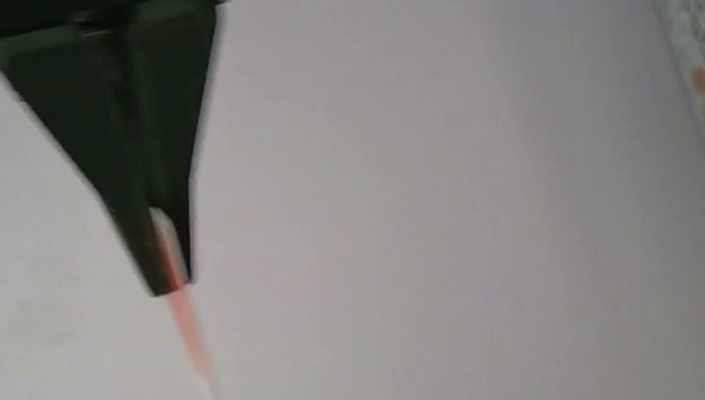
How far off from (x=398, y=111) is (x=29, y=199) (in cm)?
40.7

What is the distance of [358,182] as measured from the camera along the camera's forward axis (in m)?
0.702

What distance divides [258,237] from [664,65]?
18.06 inches

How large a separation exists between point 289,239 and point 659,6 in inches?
17.84

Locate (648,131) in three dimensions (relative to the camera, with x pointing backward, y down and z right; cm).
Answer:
(-72.0, -6.9, 30.4)

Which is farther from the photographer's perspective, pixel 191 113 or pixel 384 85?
pixel 384 85

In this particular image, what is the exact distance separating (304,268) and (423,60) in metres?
0.252

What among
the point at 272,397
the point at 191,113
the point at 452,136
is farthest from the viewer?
the point at 452,136

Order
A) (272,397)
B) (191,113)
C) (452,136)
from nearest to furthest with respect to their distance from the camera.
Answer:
(191,113) → (272,397) → (452,136)

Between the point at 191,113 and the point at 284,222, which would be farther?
the point at 284,222

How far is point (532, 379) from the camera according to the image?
680mm

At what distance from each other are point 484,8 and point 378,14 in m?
0.112

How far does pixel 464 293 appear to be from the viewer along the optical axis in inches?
27.16

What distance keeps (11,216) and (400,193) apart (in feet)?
1.374

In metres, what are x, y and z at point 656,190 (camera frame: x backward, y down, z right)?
(-0.712, -0.009, 0.310)

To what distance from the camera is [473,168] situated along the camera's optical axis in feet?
2.324

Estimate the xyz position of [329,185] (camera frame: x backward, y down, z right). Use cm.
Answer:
(-70.0, -1.4, -2.6)

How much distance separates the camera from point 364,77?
0.717 meters

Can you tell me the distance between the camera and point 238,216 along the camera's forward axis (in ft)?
2.271

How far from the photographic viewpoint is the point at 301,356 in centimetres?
67.5

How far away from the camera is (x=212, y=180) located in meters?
0.697

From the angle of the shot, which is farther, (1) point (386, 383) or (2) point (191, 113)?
(1) point (386, 383)

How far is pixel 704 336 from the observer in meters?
0.693
